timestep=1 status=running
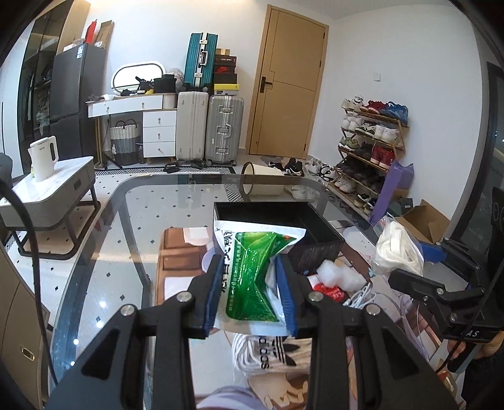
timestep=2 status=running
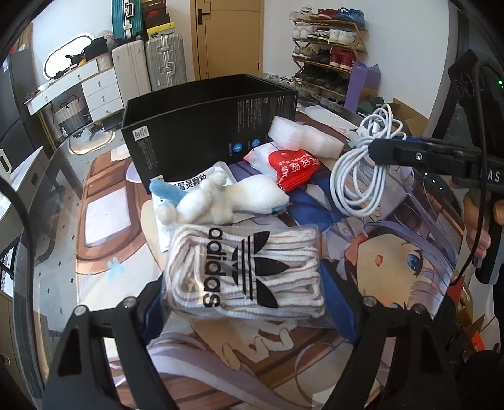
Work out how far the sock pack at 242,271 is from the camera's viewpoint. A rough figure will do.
0.1 metres
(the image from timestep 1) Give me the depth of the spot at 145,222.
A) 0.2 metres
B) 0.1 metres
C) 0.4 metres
C
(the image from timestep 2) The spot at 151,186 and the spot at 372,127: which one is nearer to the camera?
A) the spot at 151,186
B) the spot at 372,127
A
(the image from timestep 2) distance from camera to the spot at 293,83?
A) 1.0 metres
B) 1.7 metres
B
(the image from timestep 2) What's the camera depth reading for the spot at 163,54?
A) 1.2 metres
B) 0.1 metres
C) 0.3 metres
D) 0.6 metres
A
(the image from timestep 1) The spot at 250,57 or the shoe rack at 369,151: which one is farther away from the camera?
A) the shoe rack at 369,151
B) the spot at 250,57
B
